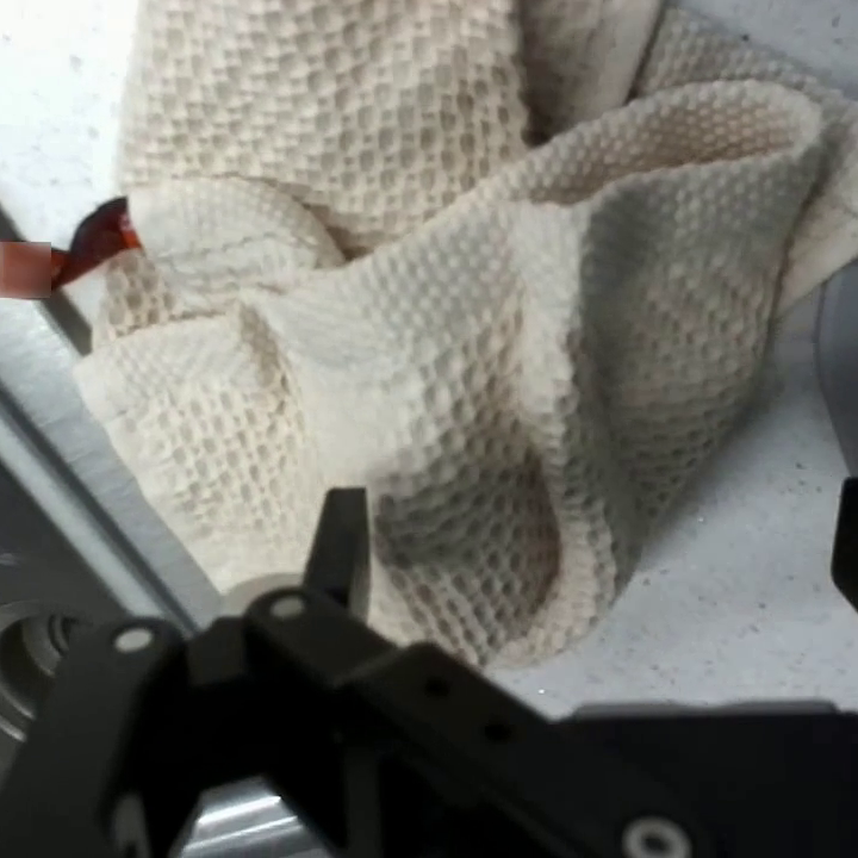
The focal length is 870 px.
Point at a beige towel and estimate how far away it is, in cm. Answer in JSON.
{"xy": [439, 308], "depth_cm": 14.8}
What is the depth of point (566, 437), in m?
0.159
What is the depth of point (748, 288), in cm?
16.8
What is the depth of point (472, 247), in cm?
14.7
